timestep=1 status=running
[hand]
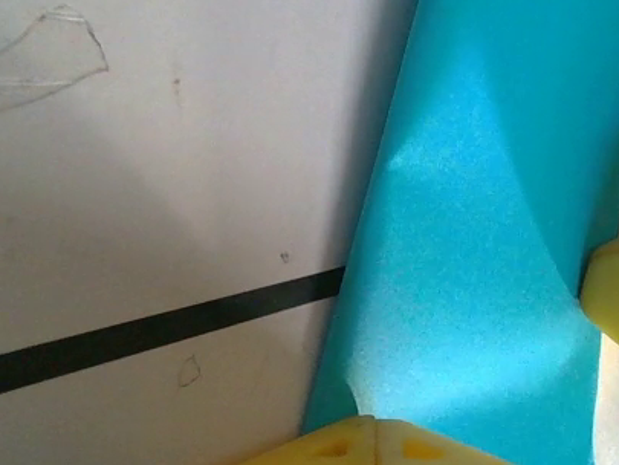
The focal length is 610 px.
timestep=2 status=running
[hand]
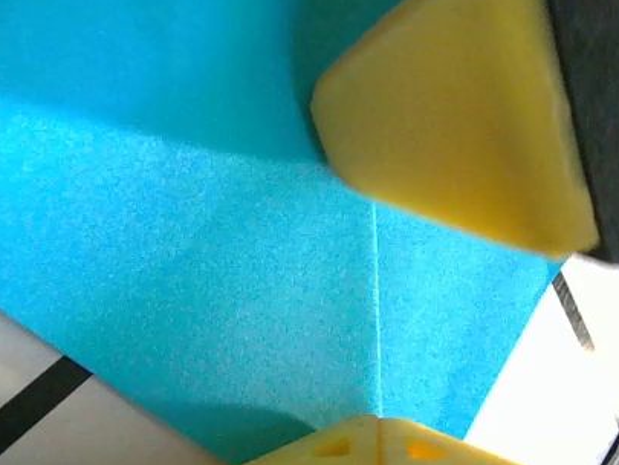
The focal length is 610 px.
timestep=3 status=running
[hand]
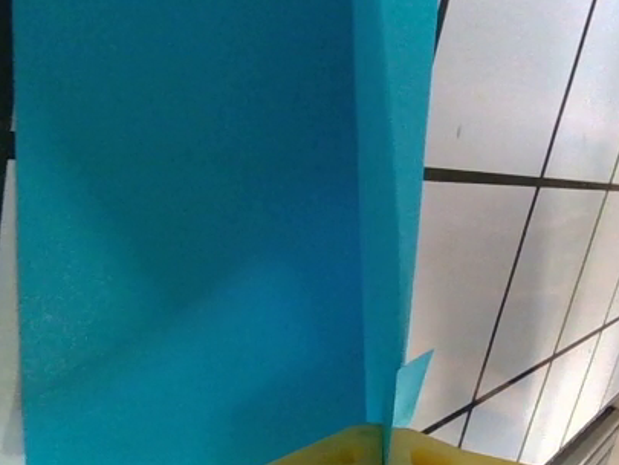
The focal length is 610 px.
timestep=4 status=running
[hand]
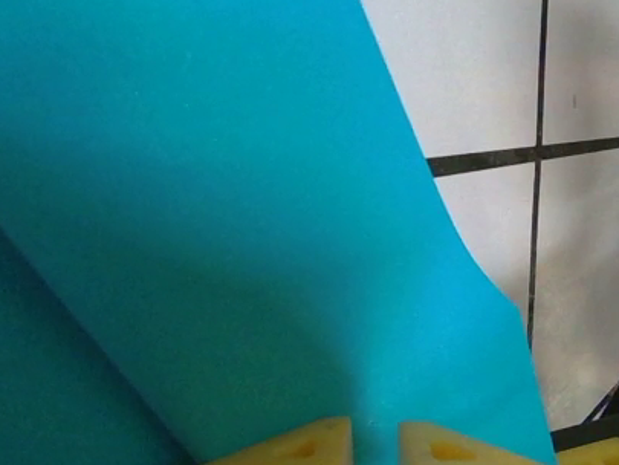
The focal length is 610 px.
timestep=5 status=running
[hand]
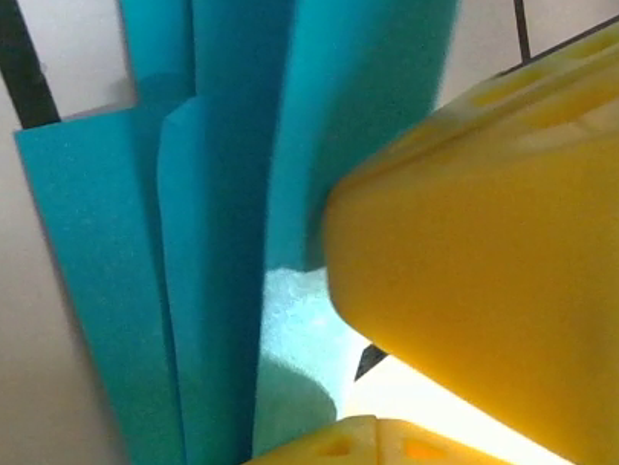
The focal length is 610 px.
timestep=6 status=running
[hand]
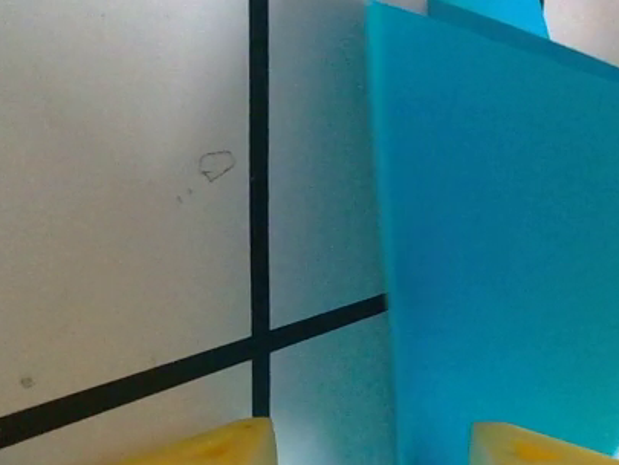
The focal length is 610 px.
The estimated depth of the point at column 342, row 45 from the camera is 10.6 cm.
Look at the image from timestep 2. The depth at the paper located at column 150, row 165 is 7.4 cm.
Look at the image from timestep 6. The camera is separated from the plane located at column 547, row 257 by 10.7 cm.
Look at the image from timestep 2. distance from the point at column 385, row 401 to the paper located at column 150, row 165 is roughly 5.2 cm
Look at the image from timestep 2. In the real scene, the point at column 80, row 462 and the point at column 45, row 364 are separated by 1.2 cm, point to point.
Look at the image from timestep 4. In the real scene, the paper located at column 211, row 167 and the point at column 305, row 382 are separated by 3.3 cm, point to point.
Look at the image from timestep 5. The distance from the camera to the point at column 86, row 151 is 6.6 cm.
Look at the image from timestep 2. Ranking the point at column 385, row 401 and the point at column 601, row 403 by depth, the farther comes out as the point at column 601, row 403.
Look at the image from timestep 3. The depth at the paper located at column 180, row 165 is 10.2 cm.
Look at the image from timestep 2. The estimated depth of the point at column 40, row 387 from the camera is 6.9 cm.
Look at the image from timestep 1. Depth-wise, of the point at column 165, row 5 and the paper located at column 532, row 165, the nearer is the point at column 165, row 5.
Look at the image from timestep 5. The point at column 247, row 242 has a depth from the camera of 7.6 cm.
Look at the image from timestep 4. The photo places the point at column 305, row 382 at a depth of 8.4 cm.
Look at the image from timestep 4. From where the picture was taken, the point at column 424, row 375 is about 9.7 cm away.
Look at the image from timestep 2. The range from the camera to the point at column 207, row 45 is 7.7 cm.
